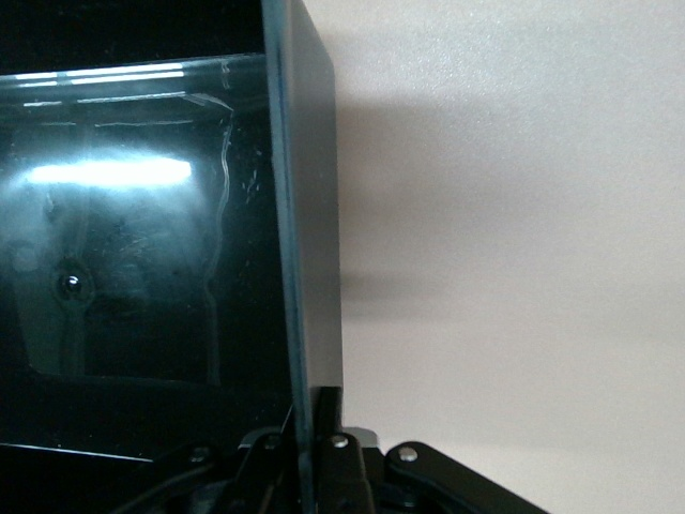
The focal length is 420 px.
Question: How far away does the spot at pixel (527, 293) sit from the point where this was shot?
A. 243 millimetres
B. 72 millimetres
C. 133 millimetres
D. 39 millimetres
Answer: A.

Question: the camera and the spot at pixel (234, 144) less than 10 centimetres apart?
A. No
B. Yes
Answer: A.

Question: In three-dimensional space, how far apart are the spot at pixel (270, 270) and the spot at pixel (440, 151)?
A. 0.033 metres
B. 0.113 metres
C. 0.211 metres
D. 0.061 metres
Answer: B.

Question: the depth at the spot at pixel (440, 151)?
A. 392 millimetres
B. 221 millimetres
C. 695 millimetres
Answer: B.

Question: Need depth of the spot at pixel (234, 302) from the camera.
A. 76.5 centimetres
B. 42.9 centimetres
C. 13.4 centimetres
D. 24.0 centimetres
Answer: D.

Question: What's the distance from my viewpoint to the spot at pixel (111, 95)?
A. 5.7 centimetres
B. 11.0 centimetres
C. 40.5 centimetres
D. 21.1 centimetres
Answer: D.

